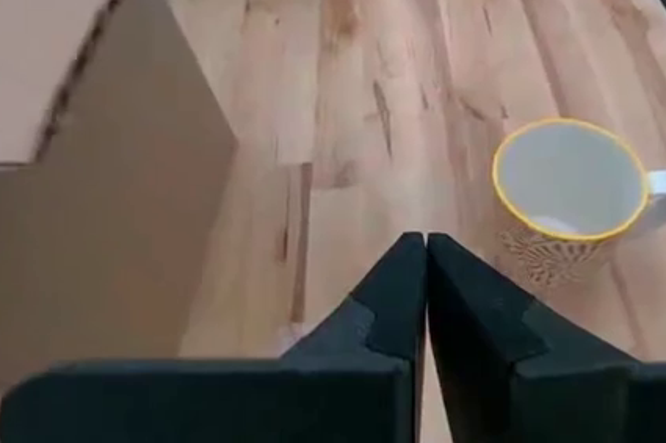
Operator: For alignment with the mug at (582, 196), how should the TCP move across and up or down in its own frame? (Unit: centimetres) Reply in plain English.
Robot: The in-plane displacement from the gripper axis to the mug at (582, 196) amounts to 10.4 centimetres right and 5.6 centimetres down.
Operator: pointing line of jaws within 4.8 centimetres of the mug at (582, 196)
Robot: no
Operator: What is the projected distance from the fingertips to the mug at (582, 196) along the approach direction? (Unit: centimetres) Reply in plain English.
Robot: The forward offset of the mug at (582, 196) from the gripper's fingertips along the tool axis is 17.2 centimetres.
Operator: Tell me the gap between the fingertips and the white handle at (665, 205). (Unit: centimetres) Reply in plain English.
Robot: Measured from the fingertips, the white handle at (665, 205) is 24.6 centimetres away.
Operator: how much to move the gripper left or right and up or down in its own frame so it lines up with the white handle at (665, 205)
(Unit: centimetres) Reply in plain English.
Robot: The in-plane displacement from the gripper axis to the white handle at (665, 205) amounts to 15.7 centimetres right and 6.5 centimetres down.
